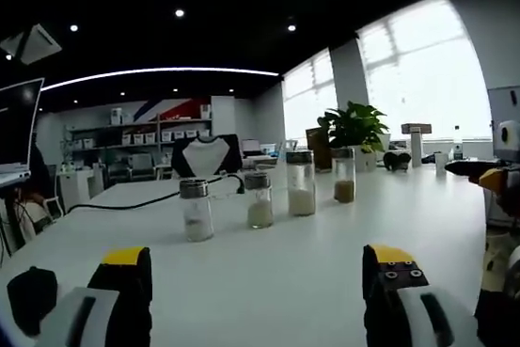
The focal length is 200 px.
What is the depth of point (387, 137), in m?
1.302
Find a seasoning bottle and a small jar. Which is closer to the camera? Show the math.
Seasoning bottle: pixel (257, 181), depth ≈ 31.8 cm
Small jar: pixel (301, 165), depth ≈ 35.6 cm
Comparison: 31.8 < 35.6
Closer to the camera: seasoning bottle
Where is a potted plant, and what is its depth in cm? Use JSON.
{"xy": [355, 126], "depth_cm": 91.2}
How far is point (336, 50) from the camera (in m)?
2.771
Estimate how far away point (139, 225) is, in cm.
32.6
